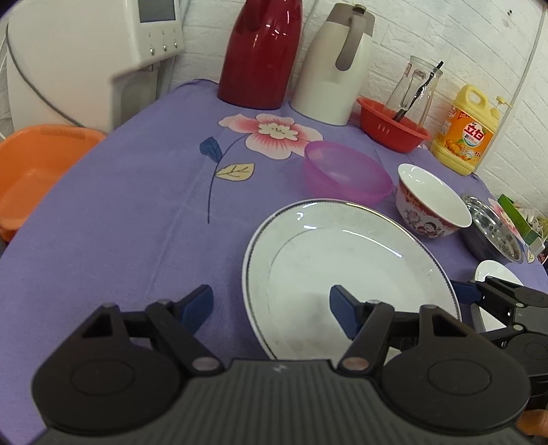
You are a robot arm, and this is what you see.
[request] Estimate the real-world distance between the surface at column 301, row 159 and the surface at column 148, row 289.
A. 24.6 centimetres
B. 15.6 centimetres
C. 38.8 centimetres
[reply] A
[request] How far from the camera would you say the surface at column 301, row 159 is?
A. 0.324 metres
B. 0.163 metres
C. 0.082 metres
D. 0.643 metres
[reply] A
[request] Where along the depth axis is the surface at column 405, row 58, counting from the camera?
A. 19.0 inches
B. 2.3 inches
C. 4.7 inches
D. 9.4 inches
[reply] A
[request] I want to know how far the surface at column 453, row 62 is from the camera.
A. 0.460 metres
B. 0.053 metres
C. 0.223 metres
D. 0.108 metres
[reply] A
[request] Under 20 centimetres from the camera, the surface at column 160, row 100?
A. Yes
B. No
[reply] B
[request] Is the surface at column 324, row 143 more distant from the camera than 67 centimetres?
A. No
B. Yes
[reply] A
